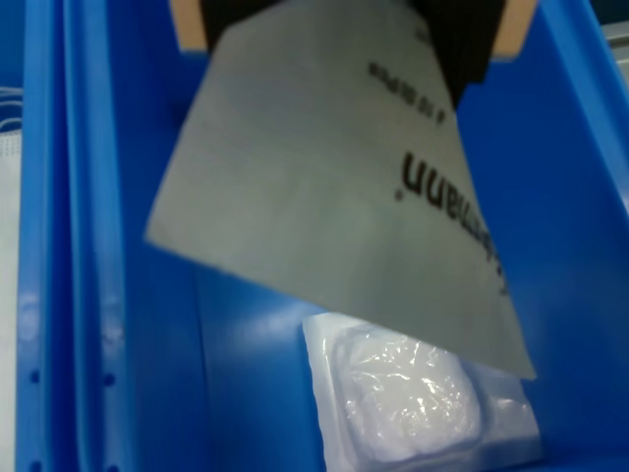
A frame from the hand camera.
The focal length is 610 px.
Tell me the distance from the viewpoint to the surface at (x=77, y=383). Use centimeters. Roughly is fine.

~14 centimeters

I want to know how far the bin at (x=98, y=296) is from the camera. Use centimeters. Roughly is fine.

~15 centimeters

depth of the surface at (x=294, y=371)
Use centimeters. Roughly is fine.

~26 centimeters

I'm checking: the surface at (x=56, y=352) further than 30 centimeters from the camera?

No

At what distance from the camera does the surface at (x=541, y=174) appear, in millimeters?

~204 millimeters

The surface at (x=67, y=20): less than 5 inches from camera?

No

